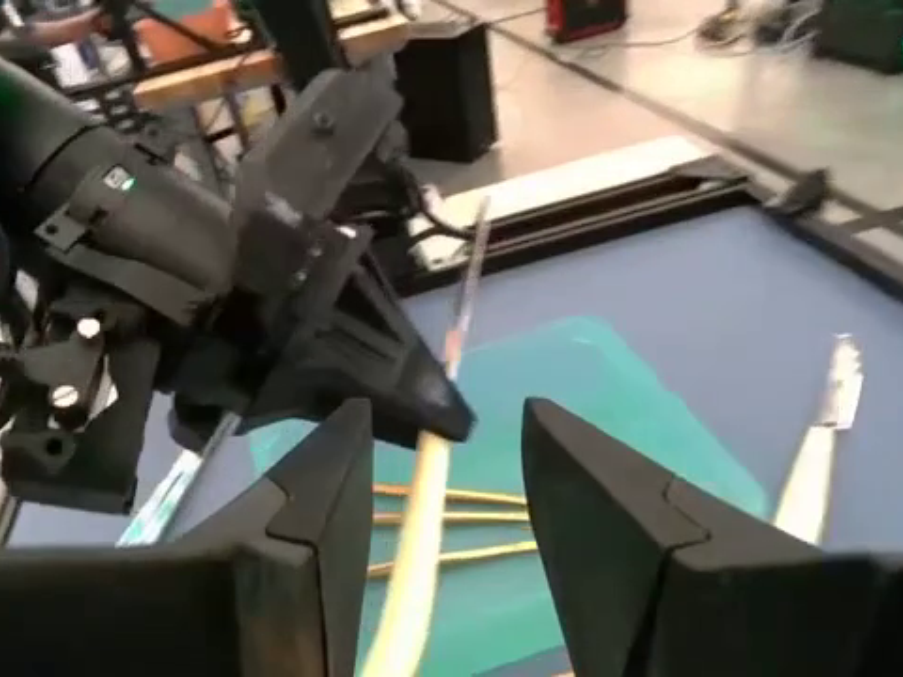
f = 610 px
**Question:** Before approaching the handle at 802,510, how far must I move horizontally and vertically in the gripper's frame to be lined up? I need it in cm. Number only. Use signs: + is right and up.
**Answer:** (23.0, -15.9)

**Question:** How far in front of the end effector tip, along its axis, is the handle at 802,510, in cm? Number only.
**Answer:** 19.6

